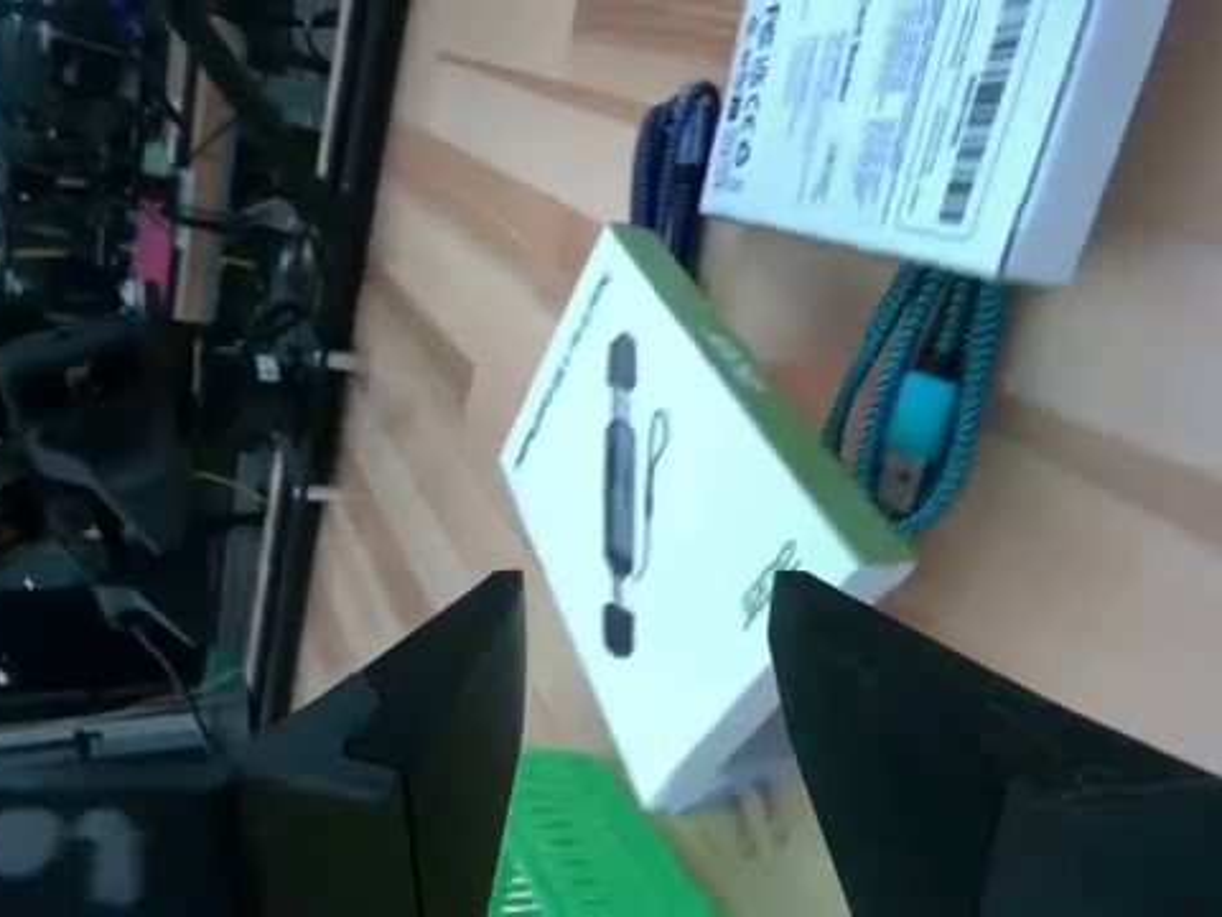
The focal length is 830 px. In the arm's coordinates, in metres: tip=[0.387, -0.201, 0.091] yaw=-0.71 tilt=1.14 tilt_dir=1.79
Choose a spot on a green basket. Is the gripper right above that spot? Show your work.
Green basket: at (586, 864)
Going straight down, the gripper lands at: (1074, 621)
Gap right in the image ~ -0.126 m
Gap up in the image ~ -0.064 m
Image right, in the arm's axes = (cos(yaw), sin(yaw)) = (cos(-0.71), sin(-0.71)) = (0.758, -0.652)
Image up, in the arm's axes = (-sin(yaw), cos(yaw)) = (0.652, 0.758)
Move = gap right * image right + gap up * image up = -0.126 * (0.758, -0.652) + (-0.064) * (0.652, 0.758) = (-0.137, 0.034) m
Goal = tip + move = (0.387, -0.201) + (-0.137, 0.034) = (0.250, -0.167) m
Distance to move = sqrt((-0.137)**2 + 0.034**2) = 0.141 m
Lined up (within 0.02 m)? 0.141 >= 0.02, so no
